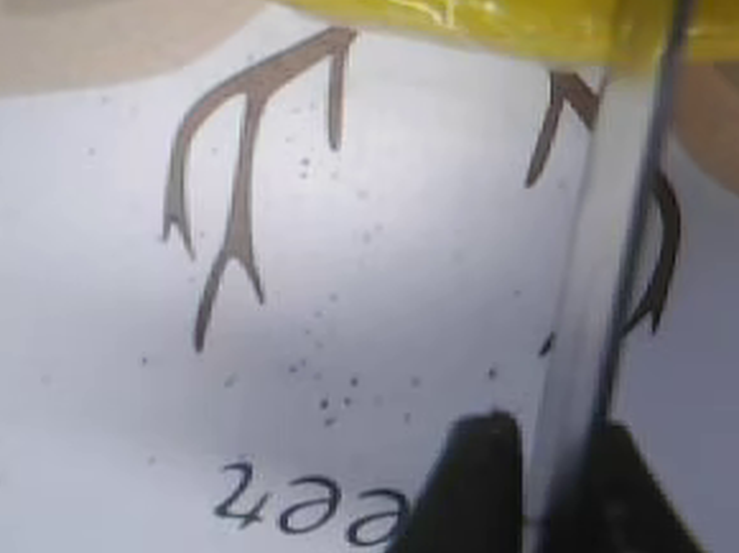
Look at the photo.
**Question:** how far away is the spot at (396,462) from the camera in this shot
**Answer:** 168 millimetres.

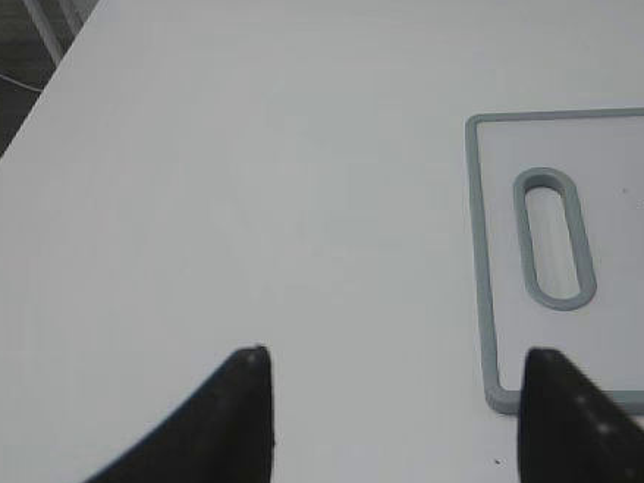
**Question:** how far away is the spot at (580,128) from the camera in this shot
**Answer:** 492 millimetres.

